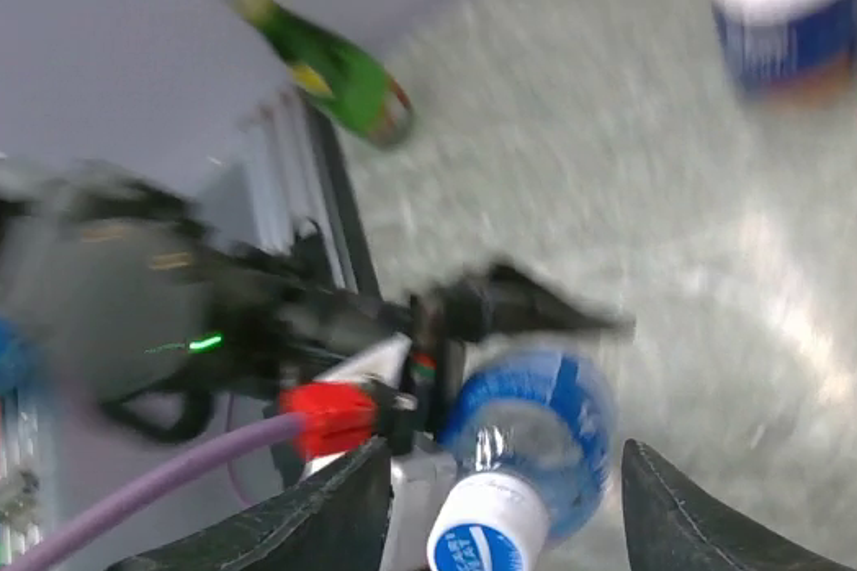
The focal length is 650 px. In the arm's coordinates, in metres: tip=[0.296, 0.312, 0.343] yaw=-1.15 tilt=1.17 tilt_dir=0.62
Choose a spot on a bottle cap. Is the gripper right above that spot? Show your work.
Bottle cap: at (488, 535)
Going straight down, the gripper lands at: (727, 513)
Gap right in the picture ≈ -0.018 m
Gap up in the picture ≈ -0.017 m
Picture right, in the arm's axes = (cos(yaw), sin(yaw)) = (cos(-1.15), sin(-1.15)) = (0.408, -0.913)
Picture up, in the arm's axes = (-sin(yaw), cos(yaw)) = (0.913, 0.408)
Move = gap right × picture right + gap up × picture up = -0.018 × (0.408, -0.913) + (-0.017) × (0.913, 0.408) = (-0.023, 0.009) m
Target = tip + move = (0.296, 0.312) + (-0.023, 0.009) = (0.273, 0.321) m
Distance to move = √((-0.023)² + 0.009²) = 0.025 m
Lined up (within 0.02 m)? 0.025 ≥ 0.02, so no
